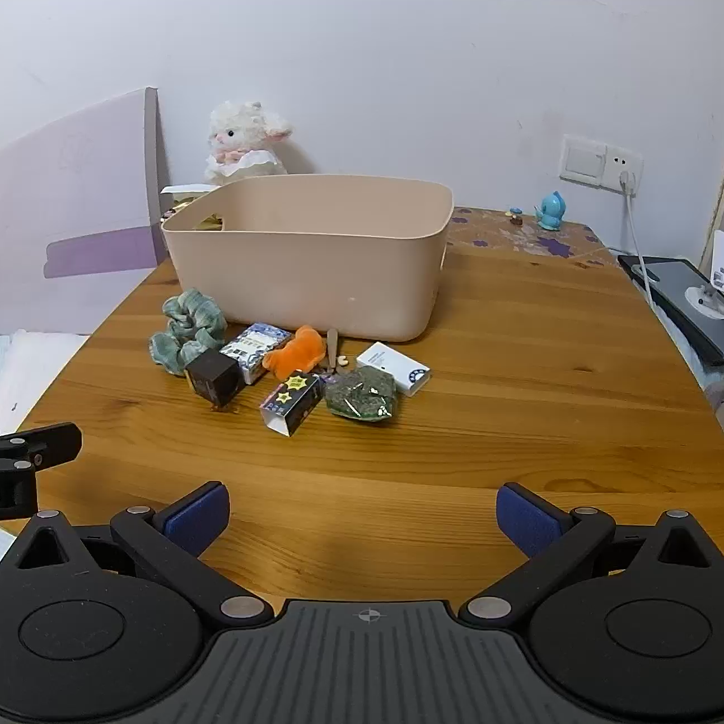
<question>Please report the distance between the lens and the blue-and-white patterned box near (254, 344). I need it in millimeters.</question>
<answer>Looks like 387mm.</answer>
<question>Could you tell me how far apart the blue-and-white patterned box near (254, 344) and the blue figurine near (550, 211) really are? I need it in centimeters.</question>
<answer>Around 57.6cm, point to point.</answer>
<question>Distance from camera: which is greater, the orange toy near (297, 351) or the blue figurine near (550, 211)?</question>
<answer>The blue figurine is farther.</answer>
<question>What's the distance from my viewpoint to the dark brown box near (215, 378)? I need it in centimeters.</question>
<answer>33.8cm.</answer>
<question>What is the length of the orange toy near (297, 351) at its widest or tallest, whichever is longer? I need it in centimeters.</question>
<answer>I'd say 5.7cm.</answer>
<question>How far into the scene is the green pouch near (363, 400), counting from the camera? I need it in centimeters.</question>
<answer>About 32.9cm from the camera.</answer>
